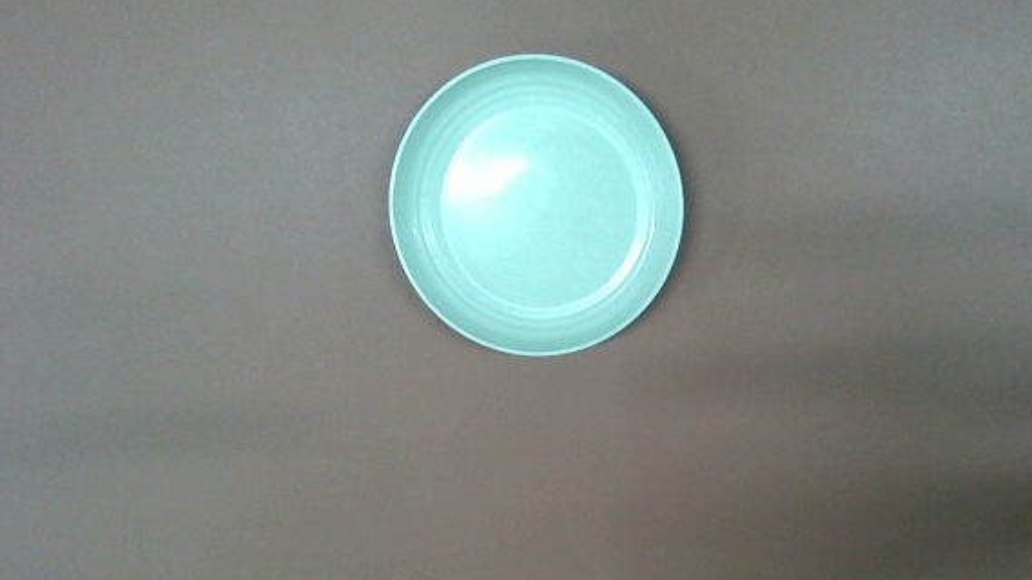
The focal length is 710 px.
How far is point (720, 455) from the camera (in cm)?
54.5
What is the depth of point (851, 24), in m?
0.463
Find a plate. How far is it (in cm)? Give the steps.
Pixel: (537, 205)
Endpoints: (535, 55), (535, 354)
Apparent span = 354 − 55 = 299 px
Actual span ≈ 19.9 cm
Depth = focal length × actual span ÷ apparent span = 710 × 19.9 ÷ 299 = 47.3 cm
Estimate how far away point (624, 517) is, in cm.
56.1
